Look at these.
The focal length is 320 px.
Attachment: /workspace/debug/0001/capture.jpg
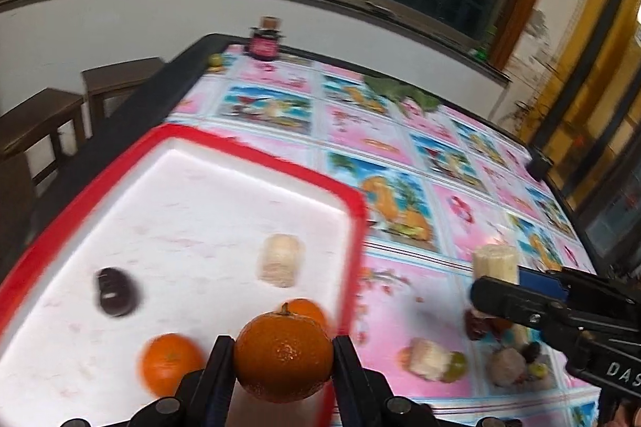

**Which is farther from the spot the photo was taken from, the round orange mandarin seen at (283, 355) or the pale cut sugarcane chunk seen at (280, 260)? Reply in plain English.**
Probably the pale cut sugarcane chunk.

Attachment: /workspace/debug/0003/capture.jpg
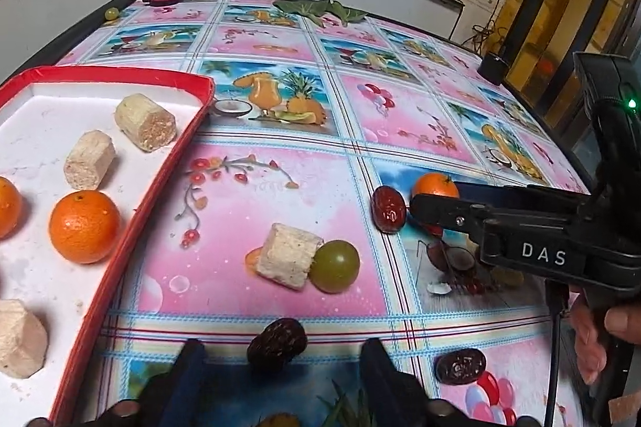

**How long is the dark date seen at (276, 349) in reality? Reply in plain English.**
About 1.1 inches.

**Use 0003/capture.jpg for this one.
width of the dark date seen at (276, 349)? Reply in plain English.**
The dark date seen at (276, 349): about 0.7 inches.

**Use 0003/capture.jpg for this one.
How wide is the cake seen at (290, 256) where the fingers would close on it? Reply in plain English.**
About 0.9 inches across.

